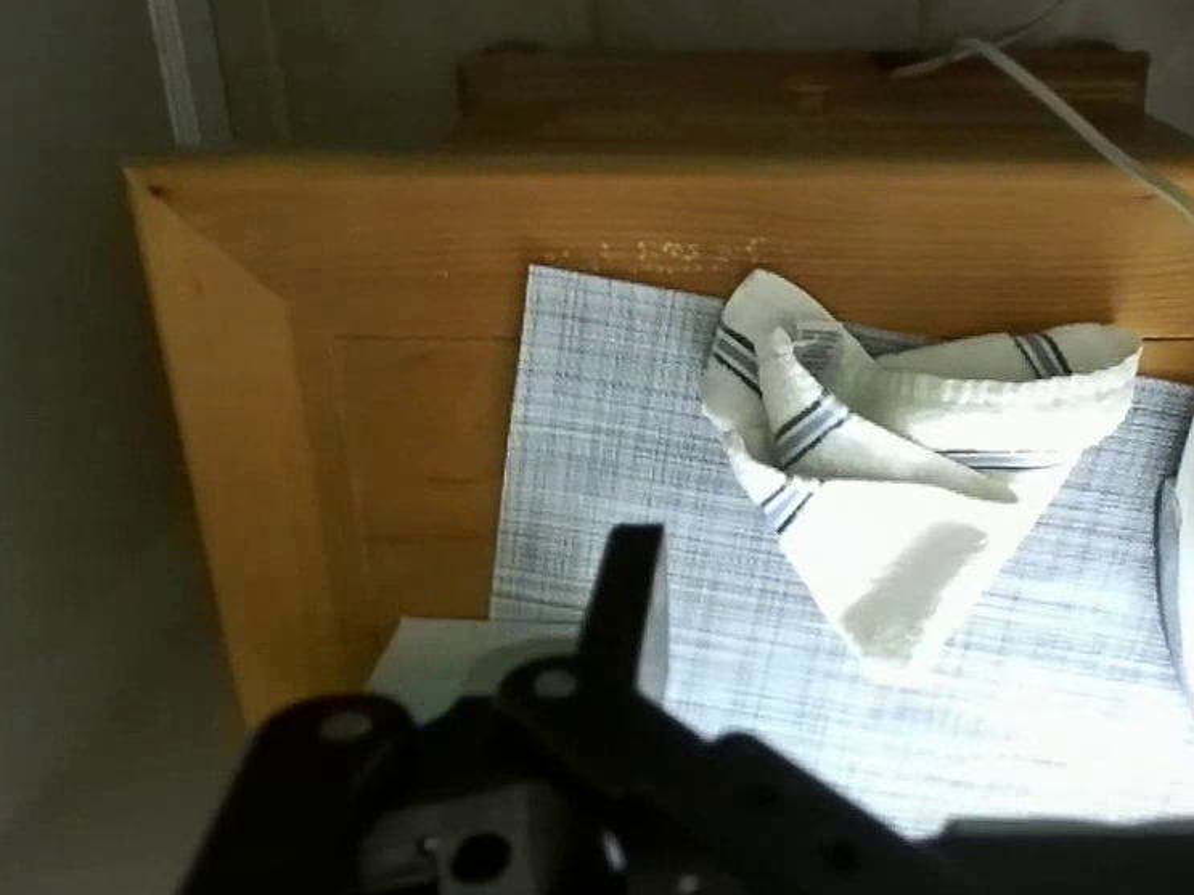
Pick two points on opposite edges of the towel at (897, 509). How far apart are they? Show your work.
Real span ~ 16.0 cm
Endpoints: (872, 670), (924, 346)
Span in pixels = sqrt((924 - 872)**2 + (670 - 346)**2) = 328 px
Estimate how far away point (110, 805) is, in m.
0.882
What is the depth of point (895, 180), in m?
0.533
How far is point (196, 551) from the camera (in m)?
1.138
